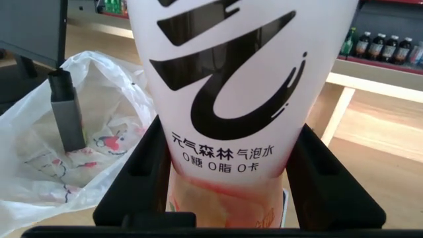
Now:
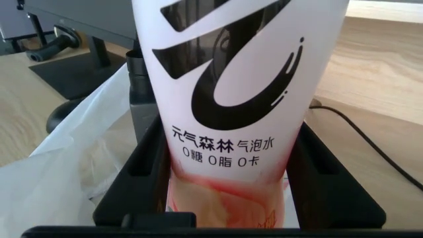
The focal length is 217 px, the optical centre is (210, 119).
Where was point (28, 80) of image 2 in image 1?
out of view
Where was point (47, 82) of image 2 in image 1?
out of view
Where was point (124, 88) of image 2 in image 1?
[47, 94]
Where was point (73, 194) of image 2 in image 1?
[12, 158]
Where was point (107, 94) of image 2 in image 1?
[35, 98]
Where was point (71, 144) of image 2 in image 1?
[10, 128]
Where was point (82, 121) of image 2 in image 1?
[18, 115]
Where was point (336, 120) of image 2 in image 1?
hidden
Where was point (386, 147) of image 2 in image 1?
hidden
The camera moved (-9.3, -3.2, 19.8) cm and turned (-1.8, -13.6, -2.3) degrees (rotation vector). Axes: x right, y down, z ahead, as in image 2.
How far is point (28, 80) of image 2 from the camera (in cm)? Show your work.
Same point in image 1: out of view, so can't triangulate
Depth by eye ≈ 44.9 cm
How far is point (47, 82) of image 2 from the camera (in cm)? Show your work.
Same point in image 1: out of view, so can't triangulate
Depth by eye ≈ 43.3 cm
